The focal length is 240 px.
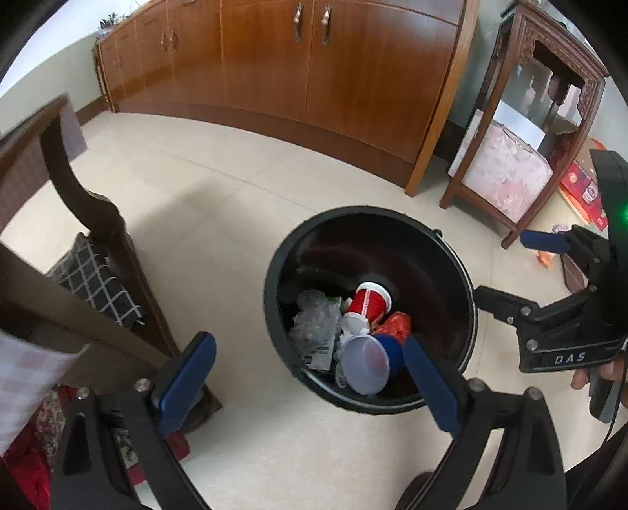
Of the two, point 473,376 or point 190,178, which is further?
point 190,178

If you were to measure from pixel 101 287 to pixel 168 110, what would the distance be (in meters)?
1.175

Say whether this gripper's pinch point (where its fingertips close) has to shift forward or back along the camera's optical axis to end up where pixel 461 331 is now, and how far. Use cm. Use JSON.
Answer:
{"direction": "forward", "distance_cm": 10.3}

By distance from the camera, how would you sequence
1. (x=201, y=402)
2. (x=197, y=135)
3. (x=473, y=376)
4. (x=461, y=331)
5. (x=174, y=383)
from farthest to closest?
1. (x=197, y=135)
2. (x=473, y=376)
3. (x=201, y=402)
4. (x=461, y=331)
5. (x=174, y=383)

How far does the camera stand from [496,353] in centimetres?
44.1

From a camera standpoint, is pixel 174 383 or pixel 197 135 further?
pixel 197 135

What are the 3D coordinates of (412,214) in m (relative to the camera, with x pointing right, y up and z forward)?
(0.317, 0.164, 0.662)

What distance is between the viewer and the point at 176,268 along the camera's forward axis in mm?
515

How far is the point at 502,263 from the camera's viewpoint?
0.596 m

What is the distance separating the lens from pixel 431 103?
1.461 ft

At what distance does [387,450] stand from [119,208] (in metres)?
1.005

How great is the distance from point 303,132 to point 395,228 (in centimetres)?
62.1

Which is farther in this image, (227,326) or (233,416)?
(227,326)

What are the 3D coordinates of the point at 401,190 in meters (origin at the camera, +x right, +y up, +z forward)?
(0.309, 0.254, 0.714)

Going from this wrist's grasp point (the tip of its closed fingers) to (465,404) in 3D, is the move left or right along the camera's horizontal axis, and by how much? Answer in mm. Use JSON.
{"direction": "right", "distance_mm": 53}

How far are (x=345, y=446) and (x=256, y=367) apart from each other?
0.227 metres

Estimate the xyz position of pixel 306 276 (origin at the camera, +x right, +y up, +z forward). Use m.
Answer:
(-0.001, -0.012, 0.354)

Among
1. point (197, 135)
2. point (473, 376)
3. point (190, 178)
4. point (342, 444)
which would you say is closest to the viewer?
point (342, 444)

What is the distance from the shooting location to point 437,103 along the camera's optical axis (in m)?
0.438

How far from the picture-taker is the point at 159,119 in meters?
0.995

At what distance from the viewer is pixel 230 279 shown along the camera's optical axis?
1.675ft

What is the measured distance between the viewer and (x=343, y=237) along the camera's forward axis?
1.083 feet

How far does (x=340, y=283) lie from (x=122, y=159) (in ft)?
3.686

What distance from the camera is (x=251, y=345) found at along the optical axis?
0.440 metres

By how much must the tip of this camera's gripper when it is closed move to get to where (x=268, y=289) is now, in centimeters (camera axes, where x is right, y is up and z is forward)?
(-4.0, 1.3, 11.2)

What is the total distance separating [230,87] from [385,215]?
2.787ft

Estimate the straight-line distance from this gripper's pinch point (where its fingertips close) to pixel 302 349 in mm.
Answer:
249
